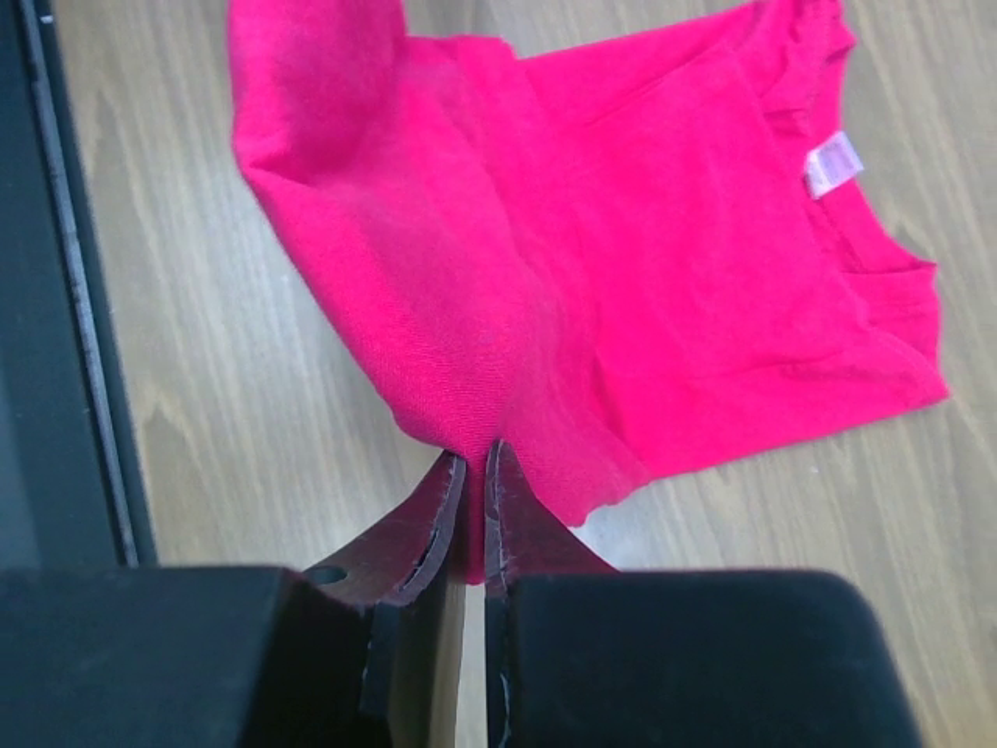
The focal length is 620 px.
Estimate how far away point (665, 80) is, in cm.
35.2
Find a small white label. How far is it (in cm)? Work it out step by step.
Pixel: (834, 164)
Opposite edges: (806, 179), (854, 149)
Span in pixels = √((854 − 806)² + (179 − 149)²) = 57 px
Real span ≈ 3.1 cm
Distance = focal length × real span / span in pixels = 620 × 3.1 / 57 = 33.7 cm
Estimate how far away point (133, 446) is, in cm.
34.3
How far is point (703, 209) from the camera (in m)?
0.35
